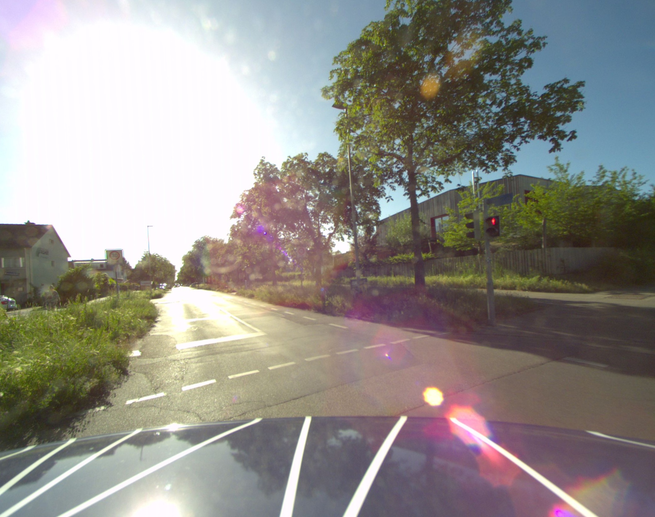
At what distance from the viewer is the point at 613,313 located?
8.91 m

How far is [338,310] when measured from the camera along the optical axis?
1076 centimetres

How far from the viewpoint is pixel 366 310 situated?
10.0 meters

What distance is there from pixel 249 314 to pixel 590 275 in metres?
18.0

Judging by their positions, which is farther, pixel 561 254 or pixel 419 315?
pixel 561 254

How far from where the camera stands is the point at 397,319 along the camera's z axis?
8400 millimetres

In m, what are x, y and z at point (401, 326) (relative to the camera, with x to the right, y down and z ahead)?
(2.10, 1.99, 8.26)

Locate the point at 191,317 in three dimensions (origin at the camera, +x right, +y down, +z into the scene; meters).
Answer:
(-6.33, 2.75, 12.51)

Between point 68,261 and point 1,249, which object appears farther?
point 68,261

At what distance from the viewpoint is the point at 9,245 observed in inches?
1053

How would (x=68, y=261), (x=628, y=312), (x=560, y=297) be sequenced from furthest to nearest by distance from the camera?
(x=68, y=261) → (x=560, y=297) → (x=628, y=312)

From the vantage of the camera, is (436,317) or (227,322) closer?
(436,317)

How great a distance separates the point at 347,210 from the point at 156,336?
11.9 metres

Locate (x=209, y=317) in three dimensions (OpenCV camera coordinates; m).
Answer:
(-5.35, 2.67, 12.25)

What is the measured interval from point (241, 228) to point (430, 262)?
17.9m

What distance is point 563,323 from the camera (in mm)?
7920

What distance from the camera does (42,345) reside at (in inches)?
193

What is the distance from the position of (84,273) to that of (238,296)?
60.3 feet

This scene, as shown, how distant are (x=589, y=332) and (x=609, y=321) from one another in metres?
1.61

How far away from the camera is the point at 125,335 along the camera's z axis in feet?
27.5

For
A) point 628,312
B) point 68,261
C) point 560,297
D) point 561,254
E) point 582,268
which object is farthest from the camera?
point 68,261

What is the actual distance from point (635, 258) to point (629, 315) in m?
9.99

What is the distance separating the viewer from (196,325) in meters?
10.3
